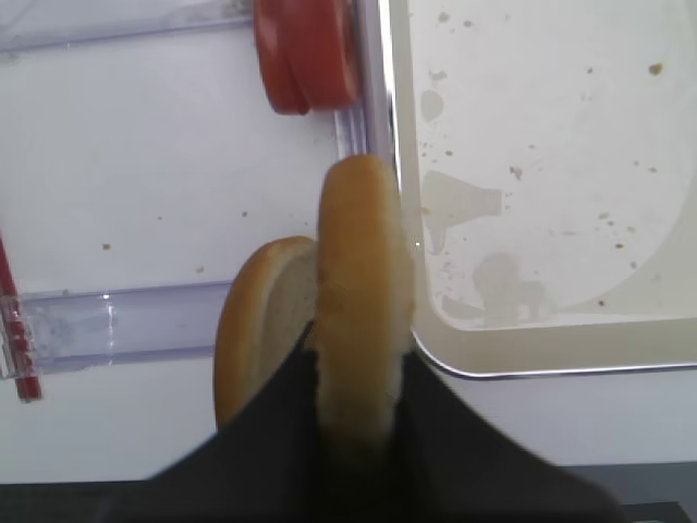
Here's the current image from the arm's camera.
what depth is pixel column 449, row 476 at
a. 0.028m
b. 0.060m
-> b. 0.060m
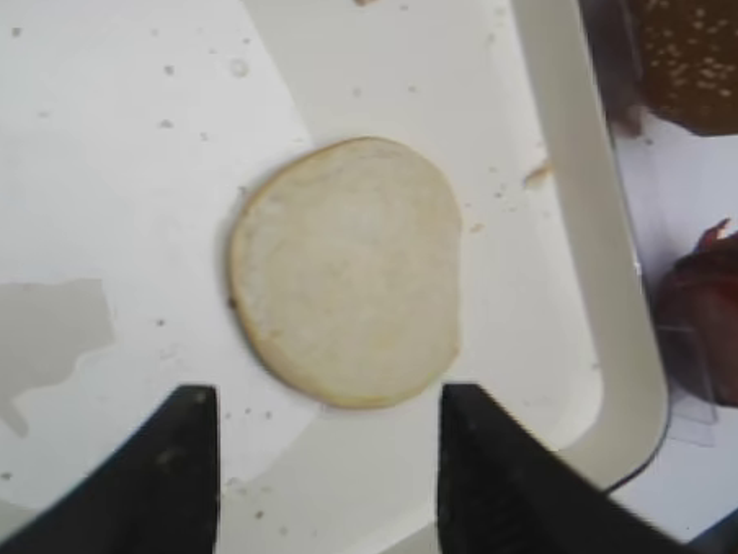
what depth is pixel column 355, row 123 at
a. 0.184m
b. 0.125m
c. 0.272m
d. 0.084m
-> c. 0.272m
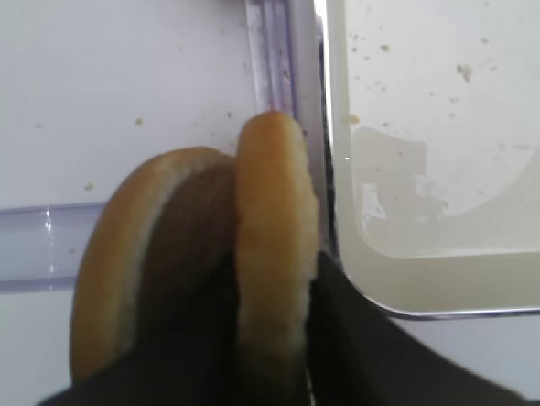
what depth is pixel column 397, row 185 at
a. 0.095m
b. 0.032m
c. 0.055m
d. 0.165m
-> d. 0.165m
